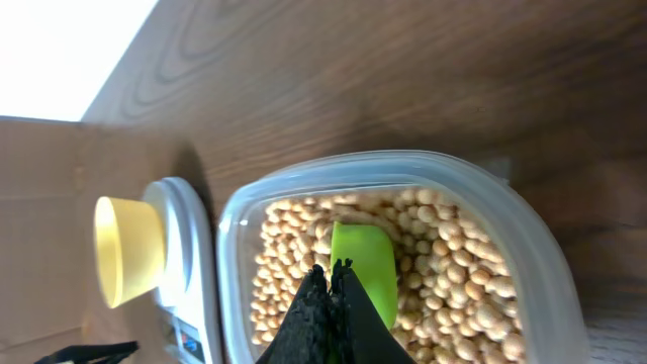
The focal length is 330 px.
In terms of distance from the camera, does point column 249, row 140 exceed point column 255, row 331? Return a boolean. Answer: true
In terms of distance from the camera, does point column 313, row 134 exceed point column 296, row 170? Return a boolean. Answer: true
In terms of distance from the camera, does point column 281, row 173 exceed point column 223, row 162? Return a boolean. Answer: false
